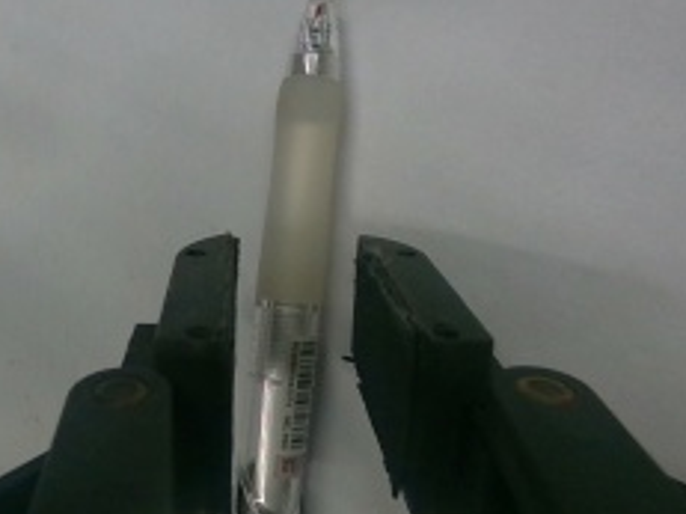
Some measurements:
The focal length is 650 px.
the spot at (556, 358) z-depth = 4.0in
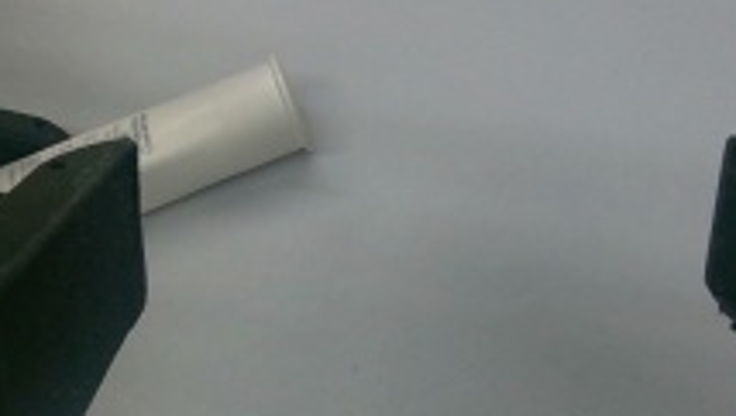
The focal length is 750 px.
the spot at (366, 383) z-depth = 6.9in
